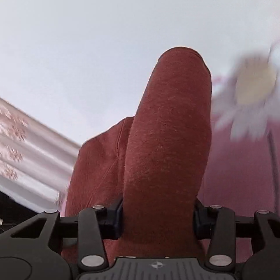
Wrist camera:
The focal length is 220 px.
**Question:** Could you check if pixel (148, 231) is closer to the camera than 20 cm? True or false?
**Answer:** True

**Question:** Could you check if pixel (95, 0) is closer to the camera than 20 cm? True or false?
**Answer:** False

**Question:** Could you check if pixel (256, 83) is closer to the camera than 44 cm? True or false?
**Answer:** True

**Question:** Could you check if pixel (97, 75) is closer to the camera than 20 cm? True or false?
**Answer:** False

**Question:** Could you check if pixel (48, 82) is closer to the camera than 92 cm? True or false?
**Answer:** True

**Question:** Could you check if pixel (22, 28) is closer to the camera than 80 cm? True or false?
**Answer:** True

